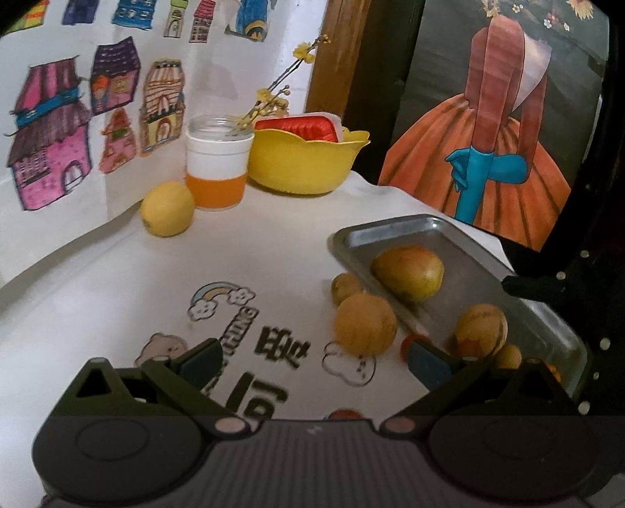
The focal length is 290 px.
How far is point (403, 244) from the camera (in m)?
0.347
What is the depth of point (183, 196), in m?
0.262
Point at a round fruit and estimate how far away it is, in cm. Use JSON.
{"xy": [365, 324], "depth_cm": 19.0}
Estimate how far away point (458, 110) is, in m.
0.591
